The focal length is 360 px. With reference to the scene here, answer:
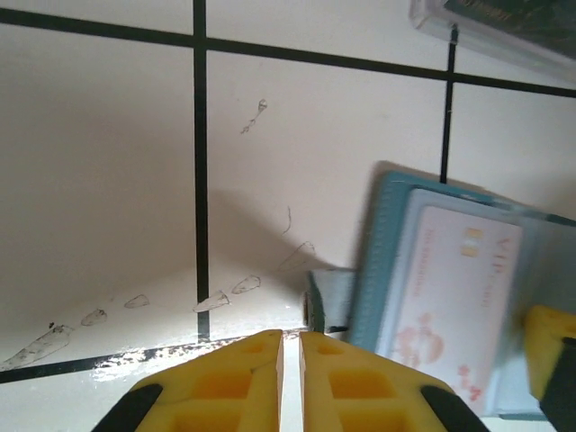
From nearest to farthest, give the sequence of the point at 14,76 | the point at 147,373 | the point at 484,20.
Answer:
1. the point at 14,76
2. the point at 147,373
3. the point at 484,20

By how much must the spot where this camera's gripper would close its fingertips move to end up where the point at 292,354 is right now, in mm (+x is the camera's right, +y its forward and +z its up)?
(1, 41, -17)

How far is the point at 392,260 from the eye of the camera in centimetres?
13.9

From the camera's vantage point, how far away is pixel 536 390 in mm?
150

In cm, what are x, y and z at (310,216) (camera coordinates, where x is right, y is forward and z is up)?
(0.9, 13.0, 0.1)

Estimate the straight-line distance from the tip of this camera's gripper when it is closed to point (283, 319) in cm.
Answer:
3.8

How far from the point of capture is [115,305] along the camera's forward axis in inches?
4.38

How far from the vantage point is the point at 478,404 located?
16.2 cm

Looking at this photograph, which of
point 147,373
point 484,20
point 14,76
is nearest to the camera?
point 14,76

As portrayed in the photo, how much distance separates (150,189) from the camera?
11.0 centimetres

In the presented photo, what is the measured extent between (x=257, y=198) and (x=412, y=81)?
0.08 metres

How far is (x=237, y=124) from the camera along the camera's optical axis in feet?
0.38

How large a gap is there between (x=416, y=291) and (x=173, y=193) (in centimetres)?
10.0

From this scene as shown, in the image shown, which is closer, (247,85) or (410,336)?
(247,85)

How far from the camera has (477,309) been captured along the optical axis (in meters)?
0.15

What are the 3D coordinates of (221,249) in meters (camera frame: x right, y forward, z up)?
(-0.022, 0.121, -0.011)

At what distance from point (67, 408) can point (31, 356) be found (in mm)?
20

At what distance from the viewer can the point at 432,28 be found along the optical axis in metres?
0.14

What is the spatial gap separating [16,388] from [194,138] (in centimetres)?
9.2

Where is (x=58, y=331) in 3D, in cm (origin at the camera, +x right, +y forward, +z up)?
(-6.9, 10.6, -3.4)

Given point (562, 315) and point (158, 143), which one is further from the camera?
point (562, 315)

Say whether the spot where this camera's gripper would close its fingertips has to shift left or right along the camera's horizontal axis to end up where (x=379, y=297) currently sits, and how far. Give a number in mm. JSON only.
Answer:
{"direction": "right", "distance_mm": 35}

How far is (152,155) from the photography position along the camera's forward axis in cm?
10.9

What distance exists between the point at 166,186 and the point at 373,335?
95mm

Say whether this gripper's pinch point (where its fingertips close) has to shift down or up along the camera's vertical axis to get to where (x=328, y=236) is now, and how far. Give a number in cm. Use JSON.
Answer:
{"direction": "up", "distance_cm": 2.7}

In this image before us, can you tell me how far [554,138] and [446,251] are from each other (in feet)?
0.28

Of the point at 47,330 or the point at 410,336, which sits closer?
the point at 47,330
